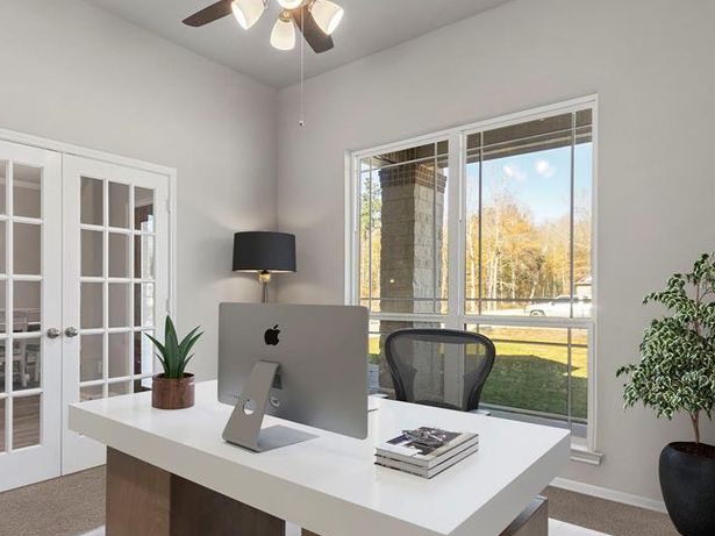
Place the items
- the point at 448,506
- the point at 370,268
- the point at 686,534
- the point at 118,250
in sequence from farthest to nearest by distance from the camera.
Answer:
the point at 370,268, the point at 118,250, the point at 686,534, the point at 448,506

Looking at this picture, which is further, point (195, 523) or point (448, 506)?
point (195, 523)

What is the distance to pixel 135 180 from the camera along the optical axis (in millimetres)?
3739

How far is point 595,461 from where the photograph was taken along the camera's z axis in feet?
11.0

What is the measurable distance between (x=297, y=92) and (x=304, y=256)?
1514 millimetres

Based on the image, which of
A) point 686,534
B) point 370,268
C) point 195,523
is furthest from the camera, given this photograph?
point 370,268

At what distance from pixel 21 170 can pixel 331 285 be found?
8.19ft

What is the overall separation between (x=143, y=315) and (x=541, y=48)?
3.25 metres

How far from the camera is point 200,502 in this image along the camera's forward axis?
77.6 inches

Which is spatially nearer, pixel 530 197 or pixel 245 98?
pixel 530 197

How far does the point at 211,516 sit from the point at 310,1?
2.23 m

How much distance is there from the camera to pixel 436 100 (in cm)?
403

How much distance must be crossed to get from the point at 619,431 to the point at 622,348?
47cm

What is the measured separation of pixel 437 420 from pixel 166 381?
3.42 ft

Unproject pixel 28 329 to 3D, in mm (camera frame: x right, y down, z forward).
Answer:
(-2017, 380, 3098)

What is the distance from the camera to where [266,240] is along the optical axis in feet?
14.2

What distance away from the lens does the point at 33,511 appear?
2701 millimetres

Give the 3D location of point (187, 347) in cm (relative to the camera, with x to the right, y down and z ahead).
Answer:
(-68, 32, 210)

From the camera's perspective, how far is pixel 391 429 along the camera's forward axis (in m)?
1.88

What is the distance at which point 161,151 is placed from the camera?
155 inches

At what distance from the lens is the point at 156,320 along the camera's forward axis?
3.88m

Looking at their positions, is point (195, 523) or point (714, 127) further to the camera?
point (714, 127)

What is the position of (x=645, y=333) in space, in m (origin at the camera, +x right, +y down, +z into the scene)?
(1.51, 0.34, 3.09)
